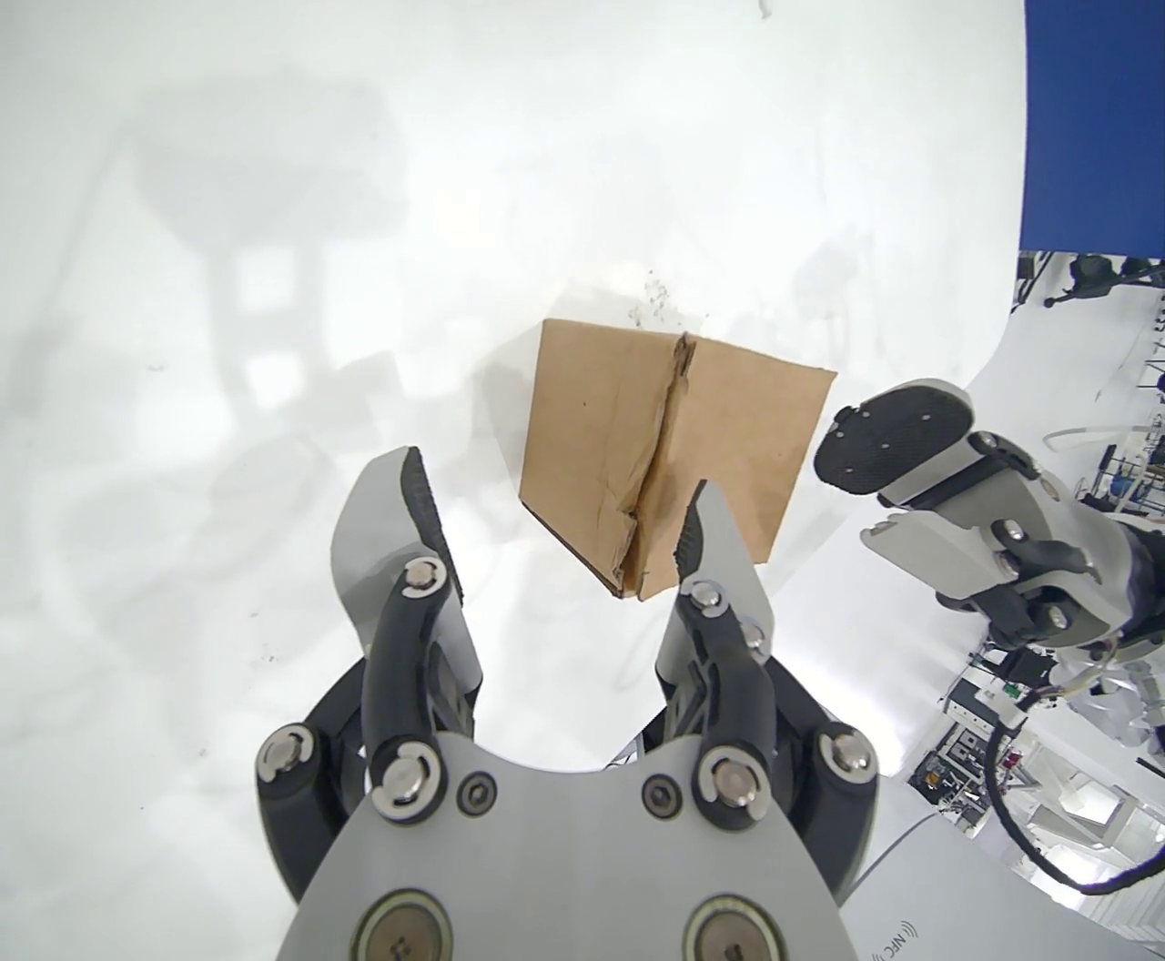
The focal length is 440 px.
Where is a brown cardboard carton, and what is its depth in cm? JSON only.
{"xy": [633, 415], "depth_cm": 12.8}
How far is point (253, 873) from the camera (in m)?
0.21
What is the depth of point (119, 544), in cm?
13.2
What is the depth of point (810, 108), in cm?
20.0
